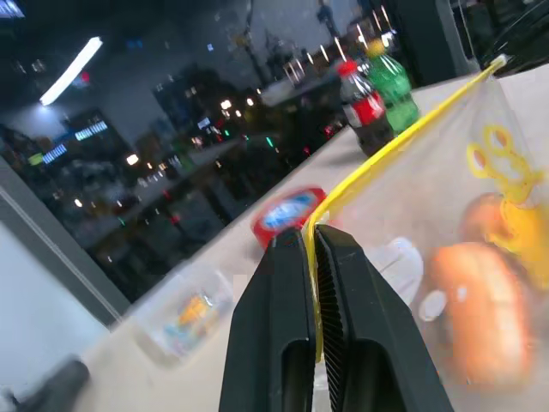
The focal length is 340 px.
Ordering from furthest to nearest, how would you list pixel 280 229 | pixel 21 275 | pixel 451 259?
pixel 21 275 > pixel 280 229 > pixel 451 259

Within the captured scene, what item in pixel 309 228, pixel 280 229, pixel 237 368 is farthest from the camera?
pixel 280 229

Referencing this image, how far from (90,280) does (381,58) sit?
2.139 ft

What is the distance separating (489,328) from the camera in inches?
6.37

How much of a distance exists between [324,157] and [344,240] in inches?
23.73

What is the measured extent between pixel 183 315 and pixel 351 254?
36.1 cm

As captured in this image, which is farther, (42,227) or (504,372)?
(42,227)

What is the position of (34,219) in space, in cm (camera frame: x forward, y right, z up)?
(65.8, -46.7, -1.3)

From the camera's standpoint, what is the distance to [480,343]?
0.537 feet

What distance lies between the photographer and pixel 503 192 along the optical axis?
0.536 feet

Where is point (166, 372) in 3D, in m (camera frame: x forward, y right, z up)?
(0.353, -0.112, -0.165)

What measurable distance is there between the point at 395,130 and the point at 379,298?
54.8cm

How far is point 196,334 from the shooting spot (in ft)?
1.208

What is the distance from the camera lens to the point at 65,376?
38.3 centimetres

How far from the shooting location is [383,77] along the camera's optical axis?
0.527 meters

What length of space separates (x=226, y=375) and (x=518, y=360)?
0.559ft

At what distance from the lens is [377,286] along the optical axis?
0.070 meters

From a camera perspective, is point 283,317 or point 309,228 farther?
point 309,228

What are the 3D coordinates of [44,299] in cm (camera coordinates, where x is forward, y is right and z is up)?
(61.9, -42.1, -15.9)

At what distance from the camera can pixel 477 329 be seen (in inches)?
6.44

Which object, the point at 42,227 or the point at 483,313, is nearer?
the point at 483,313

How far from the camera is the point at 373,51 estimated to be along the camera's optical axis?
0.519 metres

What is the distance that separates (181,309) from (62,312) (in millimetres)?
366
